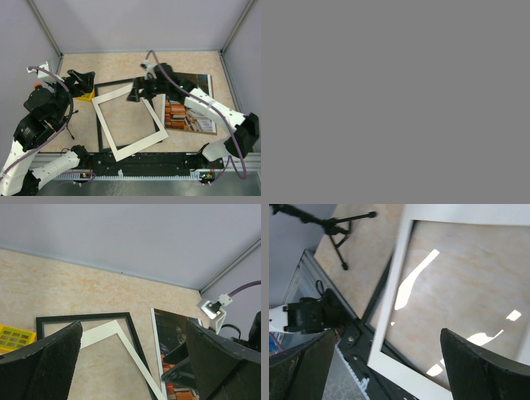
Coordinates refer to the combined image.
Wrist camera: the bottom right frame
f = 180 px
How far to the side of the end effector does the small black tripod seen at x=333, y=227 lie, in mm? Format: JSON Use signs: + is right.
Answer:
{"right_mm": -140}
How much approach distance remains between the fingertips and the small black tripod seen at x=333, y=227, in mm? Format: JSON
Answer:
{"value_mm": 360}
